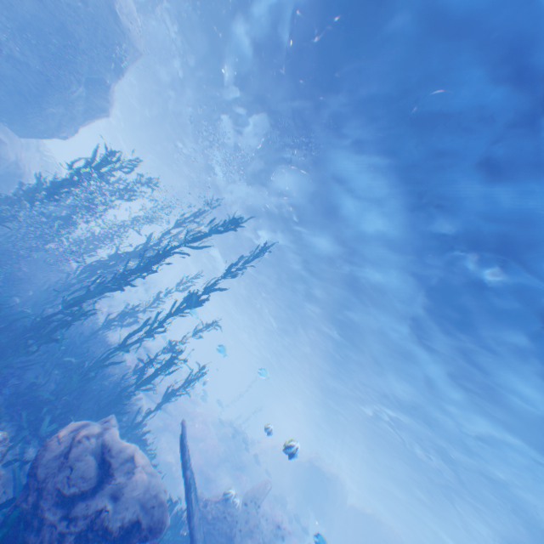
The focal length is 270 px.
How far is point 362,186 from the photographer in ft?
36.0

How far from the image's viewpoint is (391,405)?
19125 millimetres

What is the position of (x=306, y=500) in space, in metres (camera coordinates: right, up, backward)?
(3.36, -22.29, -26.56)

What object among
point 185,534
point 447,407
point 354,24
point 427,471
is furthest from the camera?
point 427,471

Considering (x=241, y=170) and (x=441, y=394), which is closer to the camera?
(x=441, y=394)

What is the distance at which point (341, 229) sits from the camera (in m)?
13.3

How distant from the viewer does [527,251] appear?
25.6 feet

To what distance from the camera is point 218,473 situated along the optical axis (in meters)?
21.5

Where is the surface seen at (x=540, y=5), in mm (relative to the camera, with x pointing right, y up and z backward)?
(5311, 5277, -5387)

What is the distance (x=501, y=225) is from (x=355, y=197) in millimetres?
5093

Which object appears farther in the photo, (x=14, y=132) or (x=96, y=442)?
(x=14, y=132)

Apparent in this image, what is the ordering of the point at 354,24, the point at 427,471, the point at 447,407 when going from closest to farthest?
the point at 354,24 → the point at 447,407 → the point at 427,471

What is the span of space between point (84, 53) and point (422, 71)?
42.3ft

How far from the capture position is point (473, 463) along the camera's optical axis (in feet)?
50.6

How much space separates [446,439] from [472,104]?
1780cm

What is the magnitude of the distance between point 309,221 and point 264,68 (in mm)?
7143

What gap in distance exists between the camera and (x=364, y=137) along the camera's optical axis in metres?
9.75

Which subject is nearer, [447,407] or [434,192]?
[434,192]

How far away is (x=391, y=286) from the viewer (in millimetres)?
12797

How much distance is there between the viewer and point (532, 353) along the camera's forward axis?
9328 mm

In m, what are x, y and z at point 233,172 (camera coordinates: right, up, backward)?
(-2.62, 6.70, -18.41)

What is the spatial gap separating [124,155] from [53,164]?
22.9 metres

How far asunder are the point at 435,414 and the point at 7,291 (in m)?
20.7
